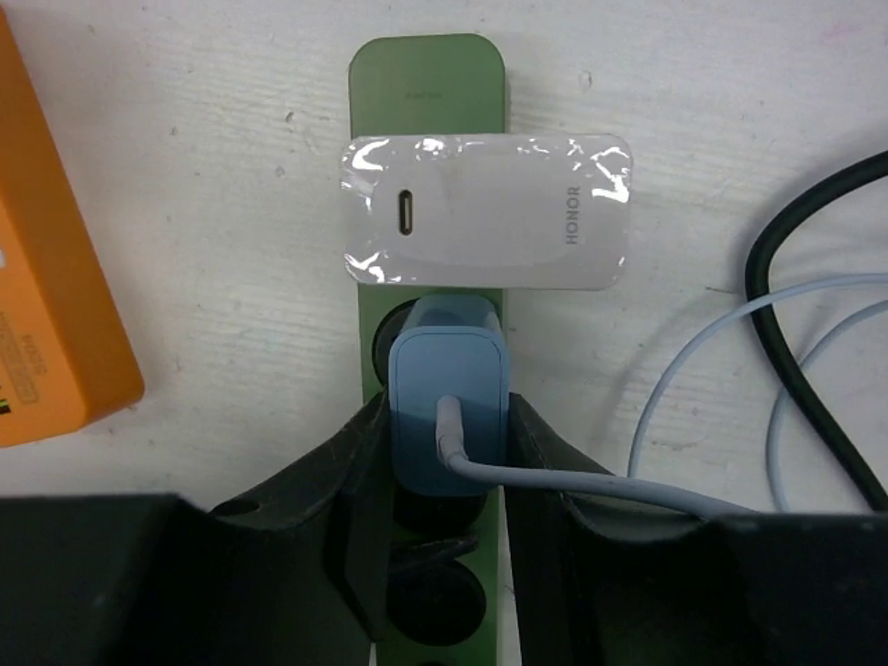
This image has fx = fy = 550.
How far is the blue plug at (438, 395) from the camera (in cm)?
12.9
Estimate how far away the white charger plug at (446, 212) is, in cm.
10.5
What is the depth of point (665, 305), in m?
0.188
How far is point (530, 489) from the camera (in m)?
0.085
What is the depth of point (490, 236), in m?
0.105
